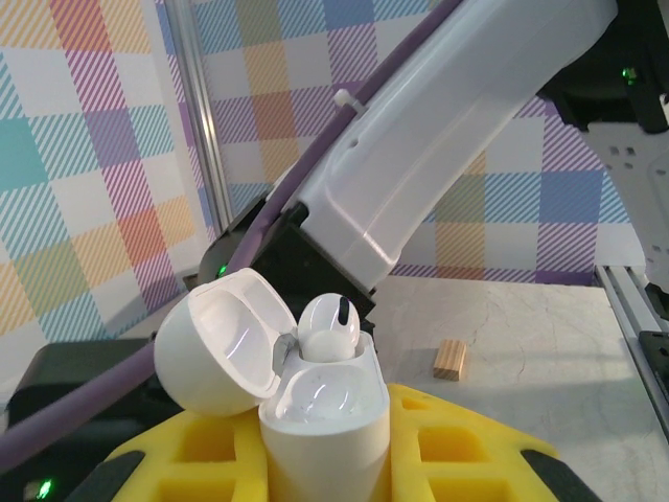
Which is farther out, the open charging case at (x=323, y=424) or the seated earbud at (x=332, y=327)? Format: JSON
=> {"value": "seated earbud"}
distance from camera to the spot at (x=68, y=270)? Give it in cm. Format: JSON
=> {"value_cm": 62.0}
What is the range offset of the spot at (x=190, y=105) behind the spot at (x=59, y=29)? Give it in cm. Format: JSON
=> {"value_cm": 24.4}
camera to the spot at (x=494, y=229) distance pls
Give it in cm. Format: JSON
=> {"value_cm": 73.2}
need distance the seated earbud at (x=332, y=327) to the open charging case at (x=323, y=424)
Give it in cm. Format: JSON
=> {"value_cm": 3.0}
The spot at (x=415, y=190) and the spot at (x=545, y=311): which is further from the camera? Format: JSON
=> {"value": "spot at (x=545, y=311)"}
